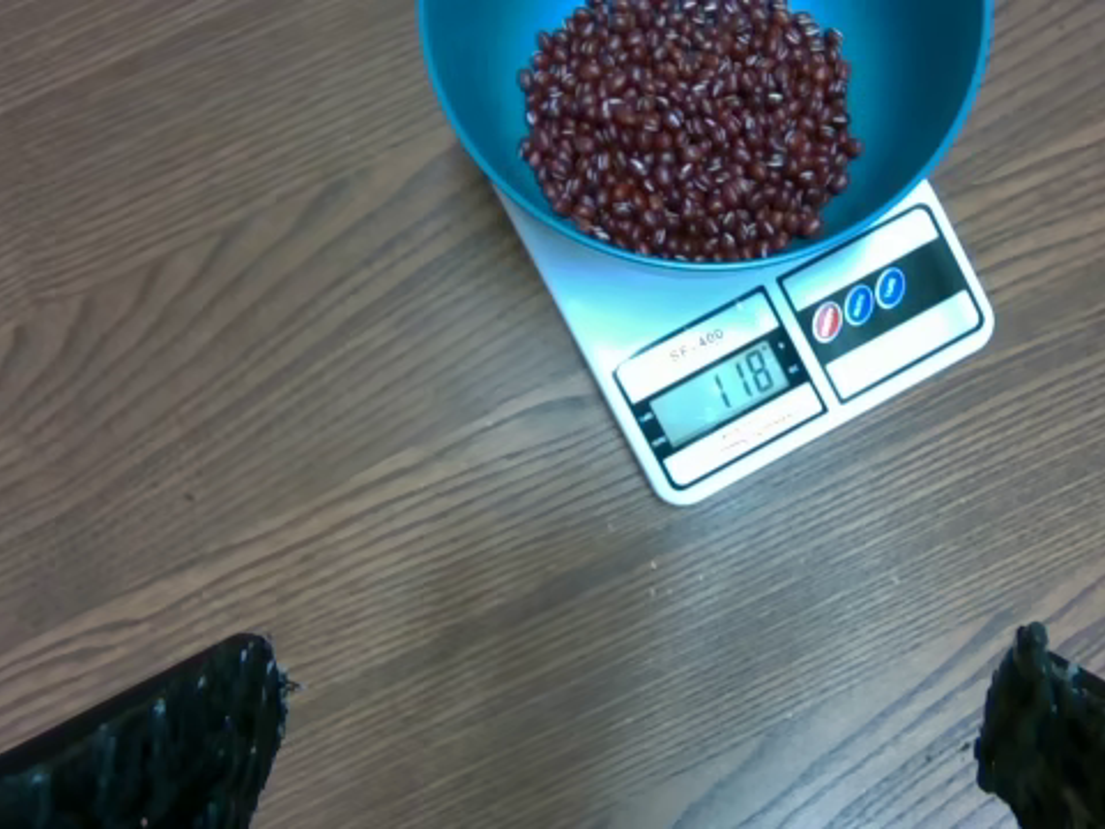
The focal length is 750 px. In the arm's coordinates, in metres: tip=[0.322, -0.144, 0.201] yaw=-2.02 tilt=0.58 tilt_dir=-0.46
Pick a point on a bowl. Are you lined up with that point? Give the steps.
Bowl: at (933, 95)
Spot straight below the gripper: (639, 563)
Offset right in the picture: about 0.093 m
Offset up in the picture: about 0.156 m
Picture right, in the arm's axes = (cos(yaw), sin(yaw)) = (cos(-2.02), sin(-2.02)) = (-0.434, -0.901)
Picture up, in the arm's axes = (-sin(yaw), cos(yaw)) = (0.901, -0.434)
Move = offset right * picture right + offset up * picture up = 0.093 * (-0.434, -0.901) + 0.156 * (0.901, -0.434) = (0.100, -0.151) m
Target = tip + move = (0.322, -0.144) + (0.100, -0.151) = (0.422, -0.295) m
Length of the move = sqrt(0.100^2 + (-0.151)^2) = 0.181 m
Lined up (within 0.02 m)? 0.181 >= 0.02, so no
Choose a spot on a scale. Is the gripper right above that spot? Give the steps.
Scale: at (795, 371)
Spot straight below the gripper: (639, 563)
Offset right in the picture: about 0.059 m
Offset up in the picture: about 0.076 m
Picture right, in the arm's axes = (cos(yaw), sin(yaw)) = (cos(-2.02), sin(-2.02)) = (-0.434, -0.901)
Picture up, in the arm's axes = (-sin(yaw), cos(yaw)) = (0.901, -0.434)
Move = offset right * picture right + offset up * picture up = 0.059 * (-0.434, -0.901) + 0.076 * (0.901, -0.434) = (0.043, -0.086) m
Target = tip + move = (0.322, -0.144) + (0.043, -0.086) = (0.365, -0.230) m
Length of the move = sqrt(0.043^2 + (-0.086)^2) = 0.096 m
Lined up (within 0.02 m)? 0.096 >= 0.02, so no
